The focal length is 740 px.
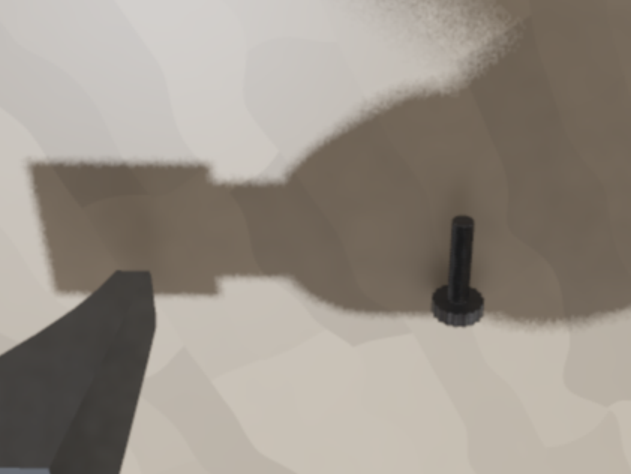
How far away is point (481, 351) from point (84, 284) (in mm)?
79

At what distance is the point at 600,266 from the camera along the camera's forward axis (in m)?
0.138

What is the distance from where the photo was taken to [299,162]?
0.416ft

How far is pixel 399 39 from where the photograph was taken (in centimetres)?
11.5

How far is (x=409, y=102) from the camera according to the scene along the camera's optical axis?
12.1 centimetres

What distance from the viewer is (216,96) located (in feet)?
0.396

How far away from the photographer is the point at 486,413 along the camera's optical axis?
0.158 meters

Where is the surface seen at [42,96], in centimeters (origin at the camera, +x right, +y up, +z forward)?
(-4.4, 2.3, 12.1)

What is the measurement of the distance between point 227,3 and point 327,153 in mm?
30

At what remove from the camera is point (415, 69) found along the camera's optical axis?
0.118 metres

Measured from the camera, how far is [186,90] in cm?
12.0

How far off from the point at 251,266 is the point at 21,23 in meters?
0.056

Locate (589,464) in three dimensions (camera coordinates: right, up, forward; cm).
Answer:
(6.1, -5.1, 16.6)
